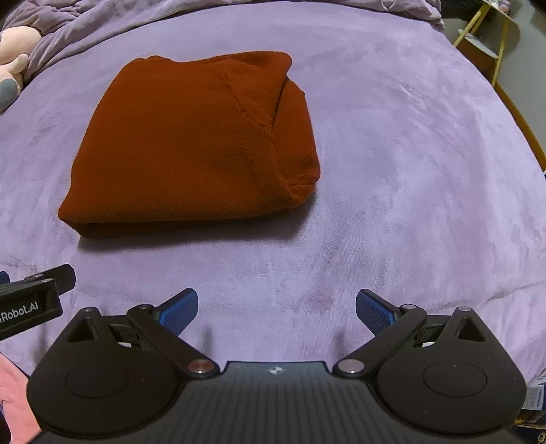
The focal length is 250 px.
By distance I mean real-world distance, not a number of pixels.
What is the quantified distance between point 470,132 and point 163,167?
0.40m

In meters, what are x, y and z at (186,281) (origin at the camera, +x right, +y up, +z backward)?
(-0.074, -0.042, -0.199)

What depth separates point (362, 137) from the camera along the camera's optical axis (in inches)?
10.22

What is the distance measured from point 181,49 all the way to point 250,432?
1.718ft

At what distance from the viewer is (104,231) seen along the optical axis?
8.22 inches

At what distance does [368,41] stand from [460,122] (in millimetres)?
244

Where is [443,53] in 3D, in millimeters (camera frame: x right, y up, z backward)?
(389, 412, -379)

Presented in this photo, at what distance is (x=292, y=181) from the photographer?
191mm

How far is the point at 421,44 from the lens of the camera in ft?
1.25

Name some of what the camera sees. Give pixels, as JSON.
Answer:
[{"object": "yellow-legged side table", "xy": [479, 45]}]

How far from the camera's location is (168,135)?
0.20 m

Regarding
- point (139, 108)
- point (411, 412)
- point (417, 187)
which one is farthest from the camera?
point (417, 187)

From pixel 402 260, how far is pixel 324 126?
0.550 feet

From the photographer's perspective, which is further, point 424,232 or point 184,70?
point 184,70

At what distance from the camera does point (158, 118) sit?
0.662ft

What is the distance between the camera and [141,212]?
18.1cm

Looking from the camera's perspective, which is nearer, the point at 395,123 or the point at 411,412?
the point at 411,412

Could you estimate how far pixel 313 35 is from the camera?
37.0 cm
